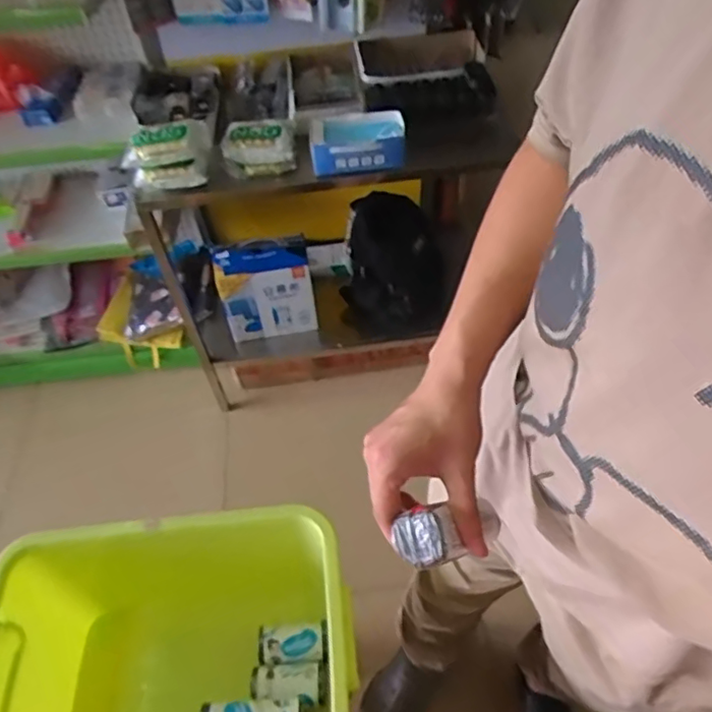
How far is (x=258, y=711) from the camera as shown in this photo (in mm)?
875

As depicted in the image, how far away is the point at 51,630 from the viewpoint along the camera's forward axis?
0.953 metres

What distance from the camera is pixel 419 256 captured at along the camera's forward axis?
1.588 metres

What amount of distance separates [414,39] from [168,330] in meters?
1.021

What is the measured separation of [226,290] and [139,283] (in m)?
0.508

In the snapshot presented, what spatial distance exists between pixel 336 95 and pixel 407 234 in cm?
38.5

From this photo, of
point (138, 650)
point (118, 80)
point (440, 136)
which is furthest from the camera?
point (118, 80)

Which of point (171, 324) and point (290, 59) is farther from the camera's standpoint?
point (171, 324)

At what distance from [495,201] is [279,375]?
55.27 inches

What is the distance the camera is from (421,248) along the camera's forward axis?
5.177 ft

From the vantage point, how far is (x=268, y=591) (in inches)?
46.77

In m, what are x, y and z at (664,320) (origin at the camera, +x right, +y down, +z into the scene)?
(0.145, -0.017, 0.281)

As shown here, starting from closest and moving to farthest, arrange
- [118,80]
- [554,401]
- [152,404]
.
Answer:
[554,401] → [118,80] → [152,404]

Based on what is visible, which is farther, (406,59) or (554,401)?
(406,59)

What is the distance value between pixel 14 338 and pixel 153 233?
75.7 cm

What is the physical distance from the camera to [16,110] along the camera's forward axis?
1.386m

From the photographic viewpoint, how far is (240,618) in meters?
1.190

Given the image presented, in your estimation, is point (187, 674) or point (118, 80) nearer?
point (187, 674)

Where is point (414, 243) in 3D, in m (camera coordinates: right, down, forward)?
(0.153, -0.294, 1.563)

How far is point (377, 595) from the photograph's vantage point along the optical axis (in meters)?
1.463

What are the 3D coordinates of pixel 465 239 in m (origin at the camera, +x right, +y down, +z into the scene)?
(0.310, -0.330, 1.693)

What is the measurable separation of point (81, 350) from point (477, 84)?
132.8 centimetres

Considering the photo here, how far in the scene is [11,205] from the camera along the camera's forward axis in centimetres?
165.8
